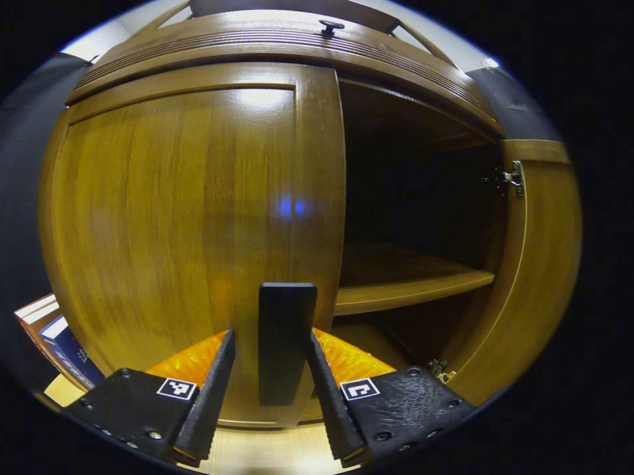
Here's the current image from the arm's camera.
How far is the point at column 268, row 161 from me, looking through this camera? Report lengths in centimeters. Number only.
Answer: 11.9
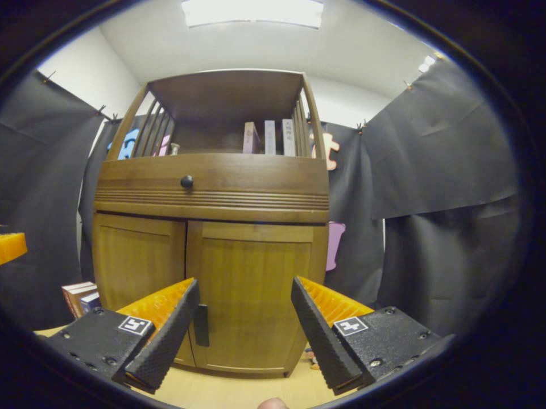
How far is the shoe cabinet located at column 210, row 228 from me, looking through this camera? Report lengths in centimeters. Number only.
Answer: 32.1
